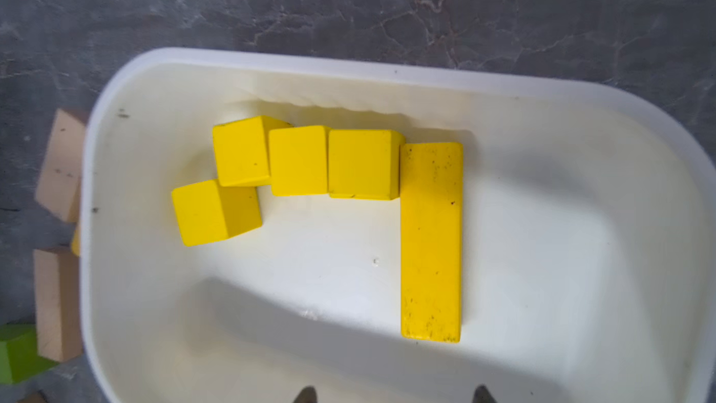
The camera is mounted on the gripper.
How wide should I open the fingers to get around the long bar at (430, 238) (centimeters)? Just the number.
2.9
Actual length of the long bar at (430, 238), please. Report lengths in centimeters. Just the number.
9.0
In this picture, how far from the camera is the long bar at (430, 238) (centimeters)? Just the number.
16.7
